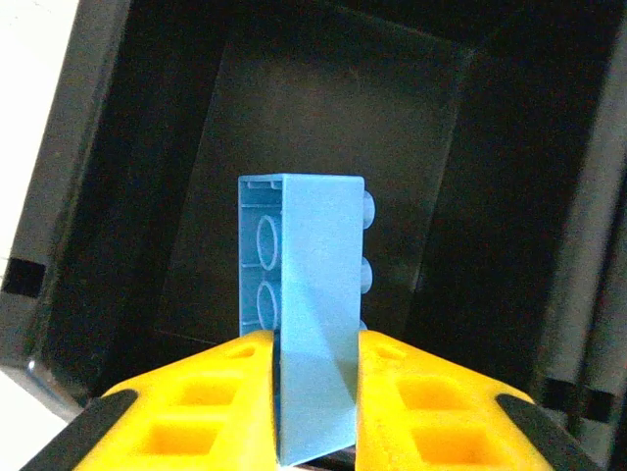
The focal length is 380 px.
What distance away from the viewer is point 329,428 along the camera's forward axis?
0.088 meters

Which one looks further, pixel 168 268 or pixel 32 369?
pixel 168 268

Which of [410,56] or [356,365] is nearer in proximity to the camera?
[356,365]

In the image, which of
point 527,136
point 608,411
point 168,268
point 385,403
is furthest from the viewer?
point 168,268

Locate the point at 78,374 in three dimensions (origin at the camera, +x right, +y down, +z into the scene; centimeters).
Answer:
(-5.6, 3.4, 9.1)

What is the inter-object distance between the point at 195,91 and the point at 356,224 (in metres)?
0.080

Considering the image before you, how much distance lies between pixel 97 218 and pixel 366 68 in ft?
0.386

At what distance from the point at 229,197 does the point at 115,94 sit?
7.5 centimetres

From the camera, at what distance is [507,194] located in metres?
0.110

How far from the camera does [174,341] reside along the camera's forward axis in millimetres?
148

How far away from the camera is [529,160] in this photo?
0.104 m

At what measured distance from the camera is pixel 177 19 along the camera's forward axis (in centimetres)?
10.1

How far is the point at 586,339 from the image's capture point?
8.2 cm

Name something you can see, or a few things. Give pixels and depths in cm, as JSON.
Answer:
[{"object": "blue brick", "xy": [317, 293], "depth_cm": 8.4}]

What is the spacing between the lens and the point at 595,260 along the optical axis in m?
0.082

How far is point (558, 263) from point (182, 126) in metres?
0.113

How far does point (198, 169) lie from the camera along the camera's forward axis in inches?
5.86

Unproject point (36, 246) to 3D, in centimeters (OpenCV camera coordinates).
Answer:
(-5.2, 0.2, 7.2)
